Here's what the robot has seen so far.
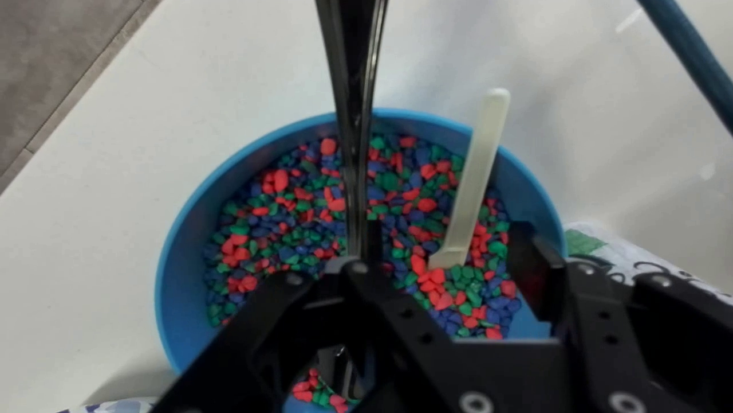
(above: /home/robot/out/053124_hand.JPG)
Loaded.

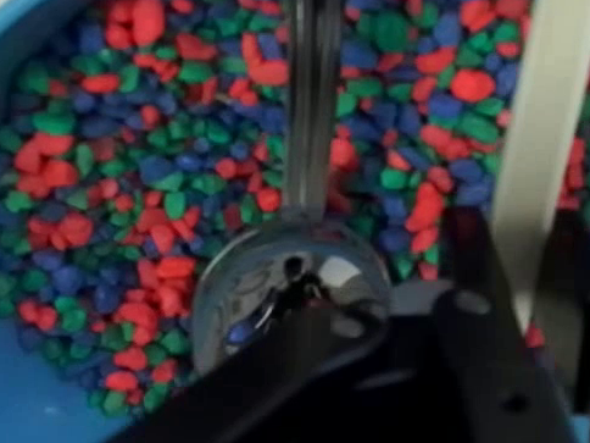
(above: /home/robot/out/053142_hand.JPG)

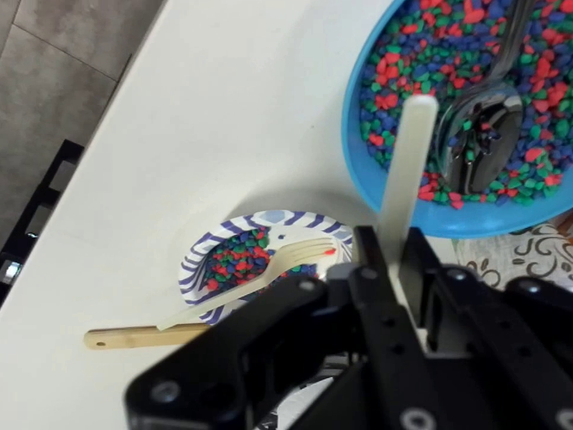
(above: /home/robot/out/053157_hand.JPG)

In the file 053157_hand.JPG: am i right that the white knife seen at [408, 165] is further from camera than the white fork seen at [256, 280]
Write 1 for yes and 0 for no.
0

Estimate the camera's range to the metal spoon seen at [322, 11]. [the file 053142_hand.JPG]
about 5.4 inches

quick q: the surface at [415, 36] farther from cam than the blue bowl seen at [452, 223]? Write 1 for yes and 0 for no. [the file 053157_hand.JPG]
0

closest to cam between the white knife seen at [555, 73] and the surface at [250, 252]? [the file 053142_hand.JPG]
the white knife seen at [555, 73]

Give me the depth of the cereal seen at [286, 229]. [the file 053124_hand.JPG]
about 7.8 inches

